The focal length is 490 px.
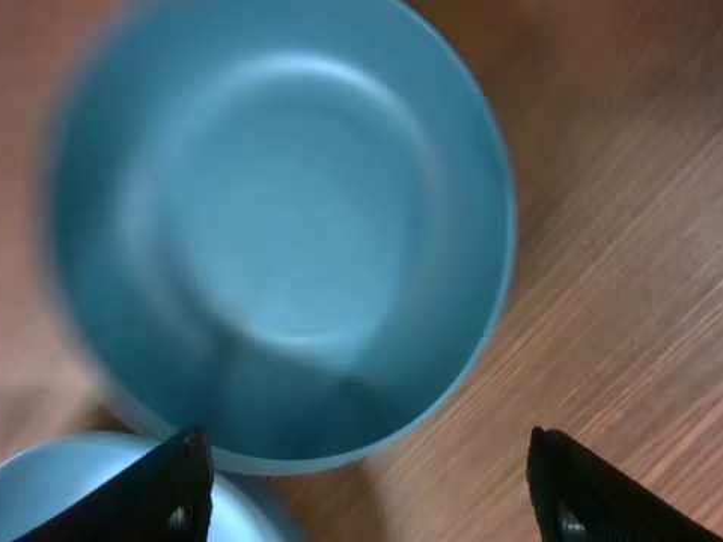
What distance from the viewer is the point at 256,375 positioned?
24.2cm

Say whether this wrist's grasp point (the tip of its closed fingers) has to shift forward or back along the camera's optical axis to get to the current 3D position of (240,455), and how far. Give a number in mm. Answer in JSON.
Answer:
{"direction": "forward", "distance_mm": 117}

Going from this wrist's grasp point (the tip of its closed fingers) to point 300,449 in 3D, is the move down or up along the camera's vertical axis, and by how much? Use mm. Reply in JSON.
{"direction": "down", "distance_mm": 44}

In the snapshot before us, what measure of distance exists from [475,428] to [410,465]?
39 mm

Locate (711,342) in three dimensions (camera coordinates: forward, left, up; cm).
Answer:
(20.9, -15.6, -3.2)

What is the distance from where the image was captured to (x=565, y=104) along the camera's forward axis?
8.31 inches

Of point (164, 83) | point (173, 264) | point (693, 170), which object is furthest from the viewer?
point (173, 264)

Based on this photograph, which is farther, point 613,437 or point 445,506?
point 445,506

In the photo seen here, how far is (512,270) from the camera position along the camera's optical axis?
0.224 metres

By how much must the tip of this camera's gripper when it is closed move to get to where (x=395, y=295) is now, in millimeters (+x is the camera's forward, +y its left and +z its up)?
(138, -12, 23)

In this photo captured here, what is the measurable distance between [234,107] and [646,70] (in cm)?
18.7

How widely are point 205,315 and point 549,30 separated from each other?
209 mm

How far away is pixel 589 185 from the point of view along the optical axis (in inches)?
8.37

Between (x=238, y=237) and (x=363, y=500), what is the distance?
15.0 centimetres

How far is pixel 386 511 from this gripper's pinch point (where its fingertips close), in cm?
18.0

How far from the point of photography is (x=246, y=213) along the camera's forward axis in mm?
246

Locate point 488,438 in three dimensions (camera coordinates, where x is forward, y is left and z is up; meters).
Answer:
(0.236, -0.062, -0.082)

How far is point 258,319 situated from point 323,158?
8.7cm

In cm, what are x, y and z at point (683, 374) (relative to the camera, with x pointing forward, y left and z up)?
(21.3, -14.5, -4.7)

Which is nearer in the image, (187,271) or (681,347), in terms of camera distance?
(681,347)

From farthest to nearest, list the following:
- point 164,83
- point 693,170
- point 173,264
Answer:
1. point 173,264
2. point 164,83
3. point 693,170

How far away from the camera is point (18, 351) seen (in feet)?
0.952

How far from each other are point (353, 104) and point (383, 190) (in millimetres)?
42

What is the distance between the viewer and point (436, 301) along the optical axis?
0.219 metres

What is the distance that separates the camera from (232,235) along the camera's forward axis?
249 millimetres

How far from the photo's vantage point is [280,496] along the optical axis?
26.3cm

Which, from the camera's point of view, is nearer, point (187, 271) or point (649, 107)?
point (649, 107)
